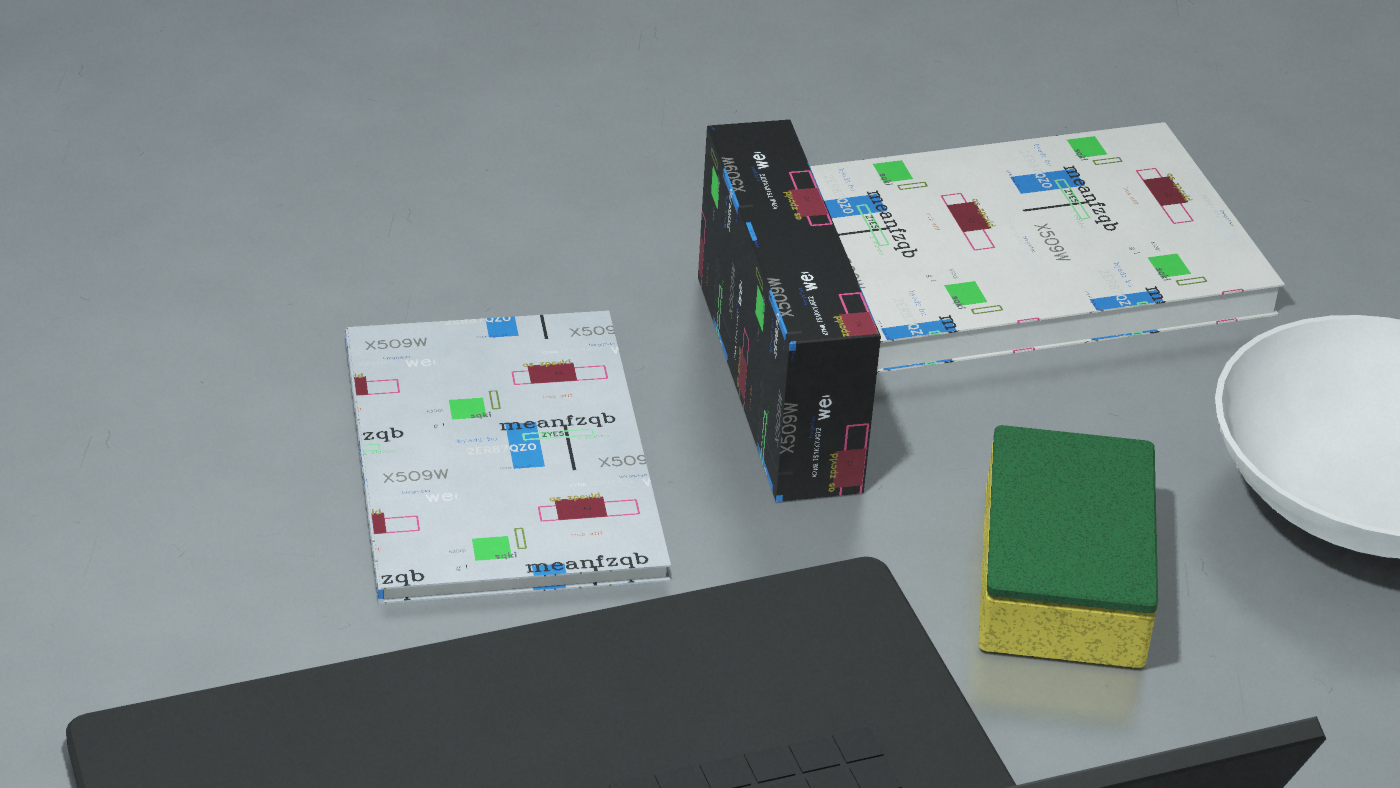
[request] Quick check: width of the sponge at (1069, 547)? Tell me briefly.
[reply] I'd estimate 0.07 meters.
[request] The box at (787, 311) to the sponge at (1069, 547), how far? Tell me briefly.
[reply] They're about 0.16 meters apart.
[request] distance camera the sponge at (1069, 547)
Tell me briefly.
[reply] About 1.24 meters.
